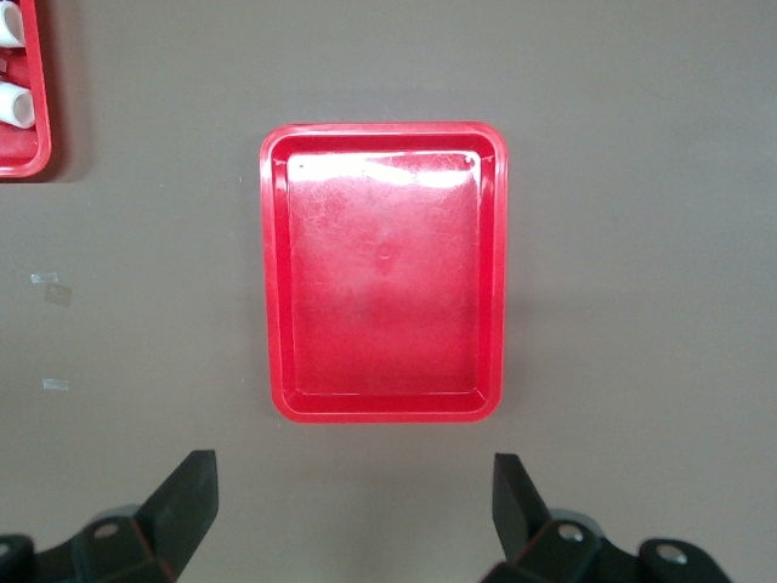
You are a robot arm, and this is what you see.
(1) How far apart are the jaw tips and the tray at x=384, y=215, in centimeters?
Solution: 39.8cm.
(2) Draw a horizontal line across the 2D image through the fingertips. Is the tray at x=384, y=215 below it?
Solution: No.
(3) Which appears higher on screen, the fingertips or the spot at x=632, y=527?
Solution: The fingertips.
